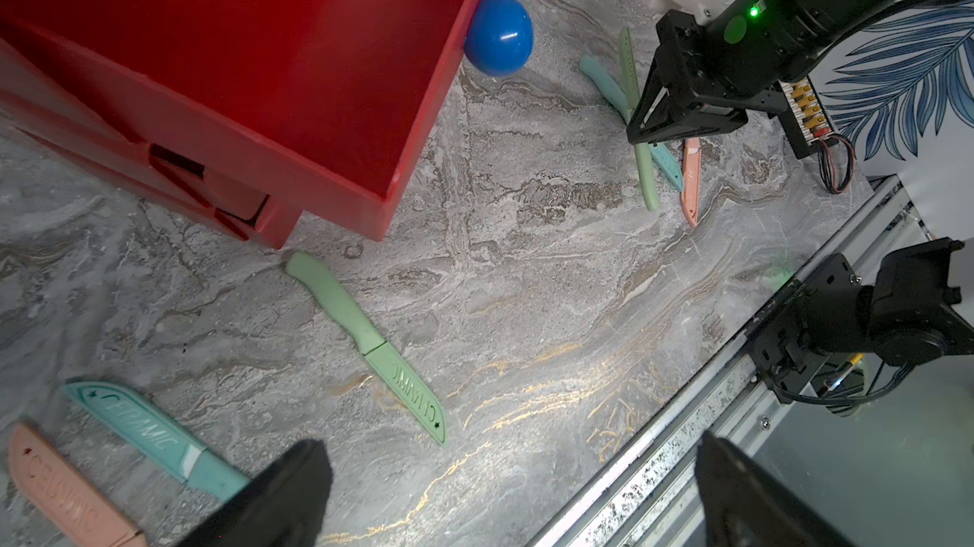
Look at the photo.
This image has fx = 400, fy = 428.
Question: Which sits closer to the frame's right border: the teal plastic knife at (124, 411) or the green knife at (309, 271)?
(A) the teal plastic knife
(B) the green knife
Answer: B

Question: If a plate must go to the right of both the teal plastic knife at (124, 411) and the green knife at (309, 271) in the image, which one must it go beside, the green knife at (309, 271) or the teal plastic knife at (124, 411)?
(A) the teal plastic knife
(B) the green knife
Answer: B

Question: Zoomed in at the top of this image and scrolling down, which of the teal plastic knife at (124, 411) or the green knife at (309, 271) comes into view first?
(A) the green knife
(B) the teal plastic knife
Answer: A

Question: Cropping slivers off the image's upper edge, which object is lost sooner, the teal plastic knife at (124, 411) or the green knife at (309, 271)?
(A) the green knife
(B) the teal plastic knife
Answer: A

